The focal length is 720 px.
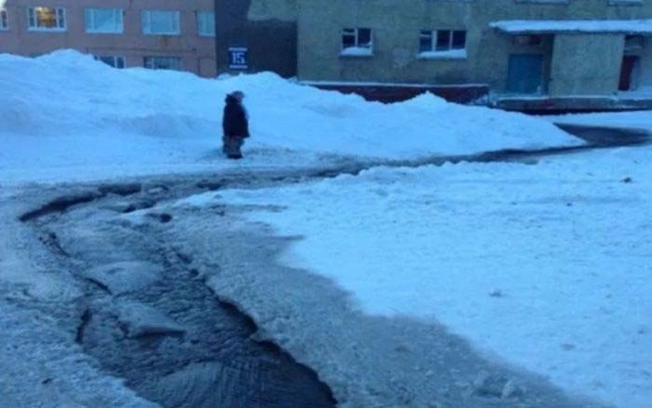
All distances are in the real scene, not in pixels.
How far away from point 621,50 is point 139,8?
2809 centimetres

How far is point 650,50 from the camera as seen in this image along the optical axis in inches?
1289

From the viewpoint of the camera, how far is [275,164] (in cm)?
1415

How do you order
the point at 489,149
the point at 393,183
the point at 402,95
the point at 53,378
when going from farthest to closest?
the point at 402,95, the point at 489,149, the point at 393,183, the point at 53,378

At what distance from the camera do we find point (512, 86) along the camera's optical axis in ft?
104

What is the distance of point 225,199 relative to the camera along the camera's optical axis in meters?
9.88

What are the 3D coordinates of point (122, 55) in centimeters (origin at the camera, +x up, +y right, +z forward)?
(903, -1236, 4394)

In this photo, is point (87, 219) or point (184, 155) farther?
point (184, 155)

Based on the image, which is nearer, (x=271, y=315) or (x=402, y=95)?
(x=271, y=315)

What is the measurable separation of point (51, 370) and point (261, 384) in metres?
1.37

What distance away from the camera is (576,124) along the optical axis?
25.0 metres

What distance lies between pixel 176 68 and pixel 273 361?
136 ft

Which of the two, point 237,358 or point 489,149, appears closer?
point 237,358

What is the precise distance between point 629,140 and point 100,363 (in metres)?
18.3

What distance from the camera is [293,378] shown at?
4805mm

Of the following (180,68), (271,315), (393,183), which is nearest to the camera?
(271,315)

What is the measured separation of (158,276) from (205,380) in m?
2.27

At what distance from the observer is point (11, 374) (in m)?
4.63

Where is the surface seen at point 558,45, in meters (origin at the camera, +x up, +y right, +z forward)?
(6.60, 9.66, 30.05)

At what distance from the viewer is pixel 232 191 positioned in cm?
1036

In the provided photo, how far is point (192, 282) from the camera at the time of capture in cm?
670

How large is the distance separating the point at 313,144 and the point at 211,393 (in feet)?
40.3

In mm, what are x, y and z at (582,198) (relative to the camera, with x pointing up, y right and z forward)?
(67, 3425, 9648)
